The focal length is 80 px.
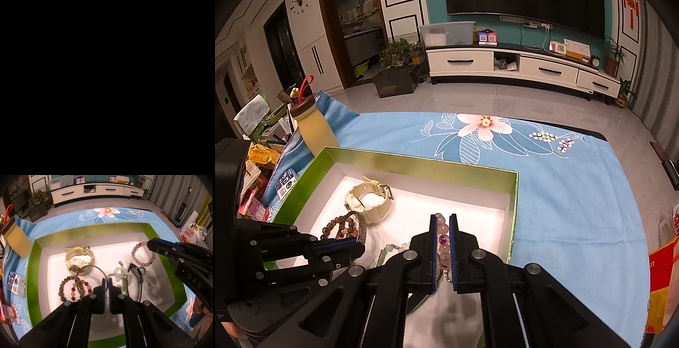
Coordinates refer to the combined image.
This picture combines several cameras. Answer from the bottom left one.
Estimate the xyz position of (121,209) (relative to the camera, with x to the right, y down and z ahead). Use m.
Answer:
(0.071, -0.234, 0.328)

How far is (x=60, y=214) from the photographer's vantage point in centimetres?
103.6

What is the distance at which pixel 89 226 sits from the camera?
14.8 centimetres

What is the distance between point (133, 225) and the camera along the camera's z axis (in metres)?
0.173

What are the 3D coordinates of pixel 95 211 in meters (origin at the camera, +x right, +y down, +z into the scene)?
(-0.046, -0.201, 0.297)

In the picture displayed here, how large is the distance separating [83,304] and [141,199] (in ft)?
8.524

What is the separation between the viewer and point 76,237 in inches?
6.42

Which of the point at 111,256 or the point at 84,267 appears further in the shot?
the point at 111,256

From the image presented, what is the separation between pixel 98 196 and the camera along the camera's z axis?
1.312 meters

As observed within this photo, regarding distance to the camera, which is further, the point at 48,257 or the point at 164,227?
the point at 164,227

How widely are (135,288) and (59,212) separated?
4.950 ft

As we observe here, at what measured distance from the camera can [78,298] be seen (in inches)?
5.77

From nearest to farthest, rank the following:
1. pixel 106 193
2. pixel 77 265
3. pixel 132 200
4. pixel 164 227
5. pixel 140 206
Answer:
pixel 77 265 < pixel 164 227 < pixel 106 193 < pixel 140 206 < pixel 132 200

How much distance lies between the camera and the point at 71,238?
0.160 metres

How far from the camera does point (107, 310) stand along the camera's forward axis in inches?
5.54

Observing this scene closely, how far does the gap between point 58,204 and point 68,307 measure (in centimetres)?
178.3

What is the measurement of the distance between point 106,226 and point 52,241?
124 mm
